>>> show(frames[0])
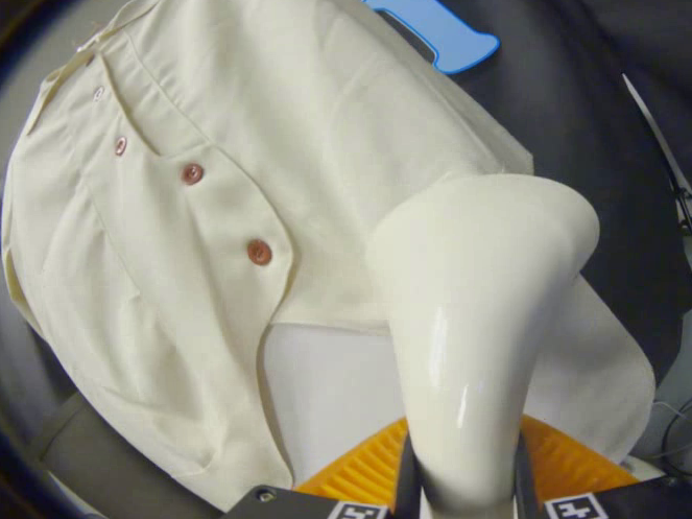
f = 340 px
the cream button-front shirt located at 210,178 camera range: 201 millimetres
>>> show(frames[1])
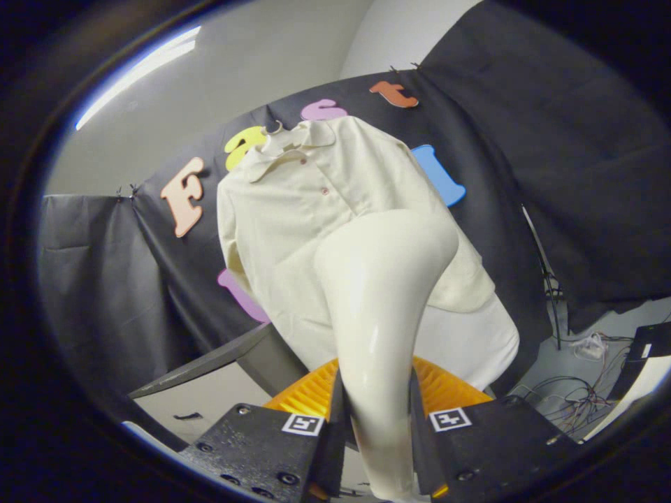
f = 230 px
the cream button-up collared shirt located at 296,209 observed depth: 414 millimetres
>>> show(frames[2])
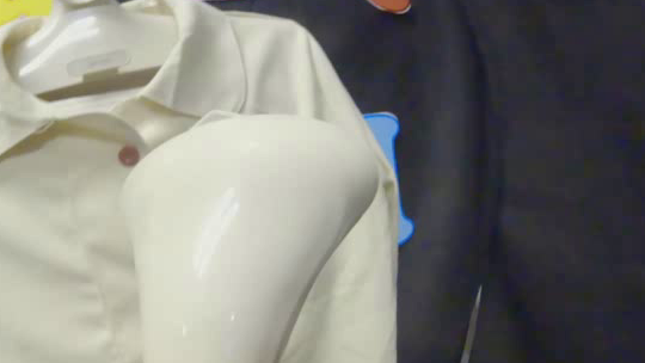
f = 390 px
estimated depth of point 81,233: 212 millimetres
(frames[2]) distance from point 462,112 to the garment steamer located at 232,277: 863 millimetres
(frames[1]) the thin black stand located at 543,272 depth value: 749 millimetres
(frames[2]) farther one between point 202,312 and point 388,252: Point 388,252
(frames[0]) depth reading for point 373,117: 180 millimetres
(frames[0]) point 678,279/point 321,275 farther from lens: Point 678,279
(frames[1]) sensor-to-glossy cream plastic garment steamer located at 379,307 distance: 102 millimetres
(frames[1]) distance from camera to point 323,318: 366 millimetres
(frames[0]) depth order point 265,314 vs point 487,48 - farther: Point 487,48
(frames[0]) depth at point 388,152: 177 millimetres
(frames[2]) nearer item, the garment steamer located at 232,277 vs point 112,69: The garment steamer located at 232,277
